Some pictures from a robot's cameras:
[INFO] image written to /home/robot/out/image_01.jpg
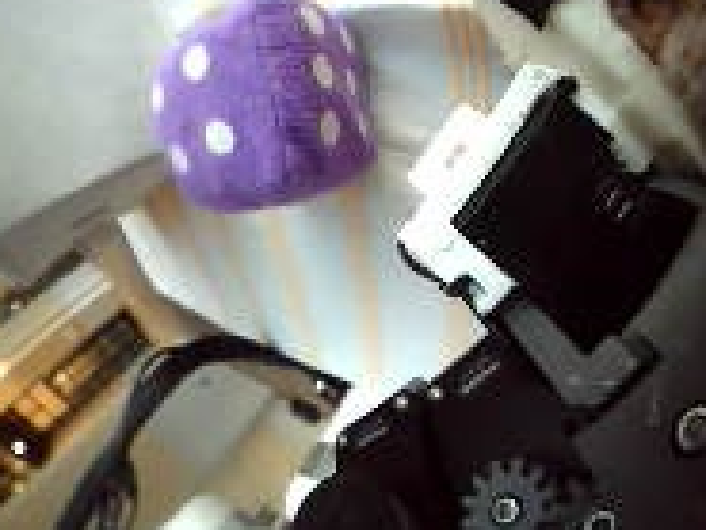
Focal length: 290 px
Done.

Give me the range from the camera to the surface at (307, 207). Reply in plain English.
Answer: The surface at (307, 207) sits about 0.176 meters away.
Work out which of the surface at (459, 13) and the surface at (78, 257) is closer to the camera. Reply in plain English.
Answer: The nearer one is the surface at (459, 13).
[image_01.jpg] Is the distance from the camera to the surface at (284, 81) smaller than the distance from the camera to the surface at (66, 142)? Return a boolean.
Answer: true
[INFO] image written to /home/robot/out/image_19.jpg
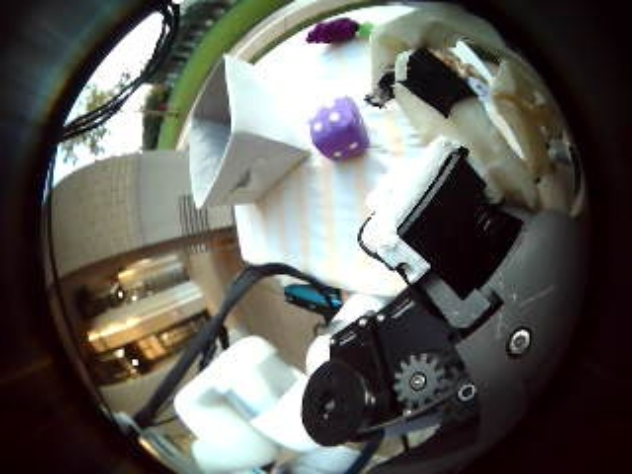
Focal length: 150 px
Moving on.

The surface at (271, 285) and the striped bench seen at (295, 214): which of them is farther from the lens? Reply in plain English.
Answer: It would be the surface at (271, 285).
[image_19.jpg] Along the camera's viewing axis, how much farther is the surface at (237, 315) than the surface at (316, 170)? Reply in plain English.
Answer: Depth difference is 2.577 meters.
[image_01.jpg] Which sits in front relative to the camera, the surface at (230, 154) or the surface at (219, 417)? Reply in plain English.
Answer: The surface at (230, 154), I think.
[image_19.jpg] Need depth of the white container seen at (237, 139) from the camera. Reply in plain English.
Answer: Estimated at 0.160 meters.
